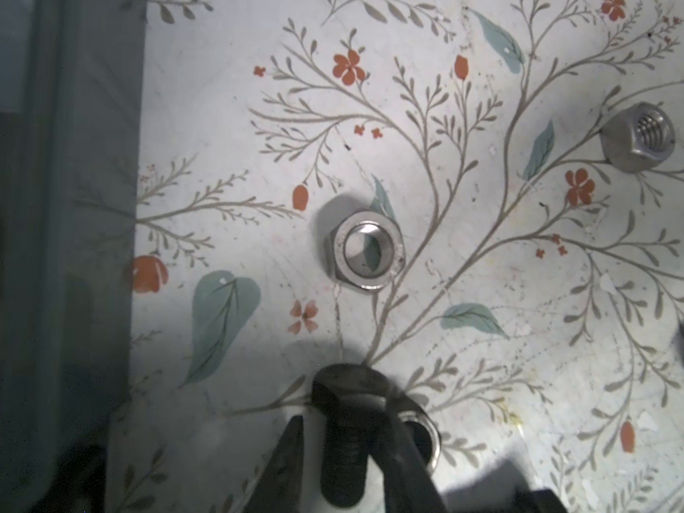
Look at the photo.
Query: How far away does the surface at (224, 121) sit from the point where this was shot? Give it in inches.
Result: It's about 4.4 in away.
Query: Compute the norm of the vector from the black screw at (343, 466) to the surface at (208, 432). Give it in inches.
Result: 1.6 in or so.
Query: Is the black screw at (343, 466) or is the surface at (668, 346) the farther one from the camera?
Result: The surface at (668, 346) is further away.
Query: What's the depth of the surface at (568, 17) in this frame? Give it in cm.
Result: Maybe 14.8 cm.
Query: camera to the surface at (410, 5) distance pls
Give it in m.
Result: About 0.131 m from the camera.
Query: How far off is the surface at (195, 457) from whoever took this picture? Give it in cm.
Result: Somewhere near 10.0 cm.
